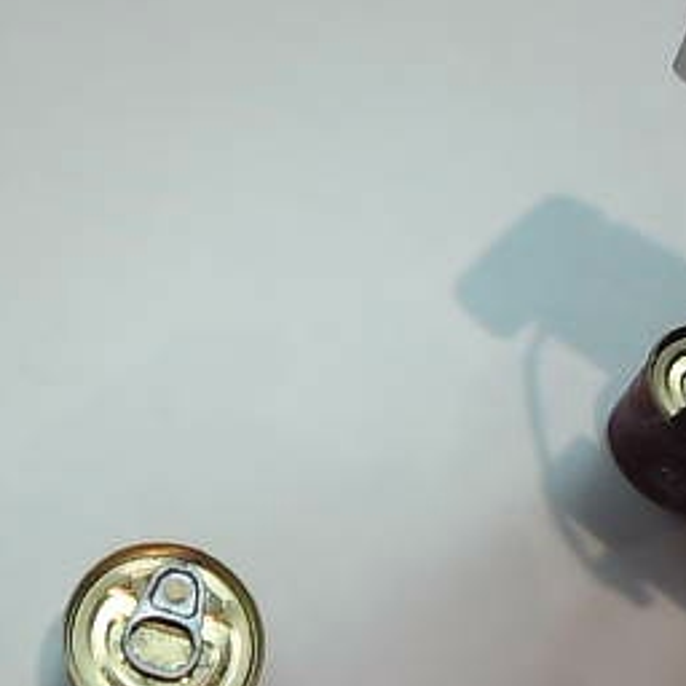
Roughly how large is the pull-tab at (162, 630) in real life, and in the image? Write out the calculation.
Real size ≈ 3.1 cm
Edge pixels: (157, 679), (169, 564)
Size in pixels = sqrt((169 - 157)^2 + (679 - 564)^2) = 116 px
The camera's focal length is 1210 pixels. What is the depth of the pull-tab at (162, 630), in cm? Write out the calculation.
Distance = focal length * real size / size in pixels = 1210 * 3.1 / 116 = 32.3 cm
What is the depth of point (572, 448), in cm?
42.6
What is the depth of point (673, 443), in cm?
39.4
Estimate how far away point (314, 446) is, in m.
0.416
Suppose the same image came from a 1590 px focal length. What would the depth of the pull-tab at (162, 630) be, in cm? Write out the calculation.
Distance = focal length * real size / size in pixels = 1590 * 3.1 / 116 = 42.5 cm
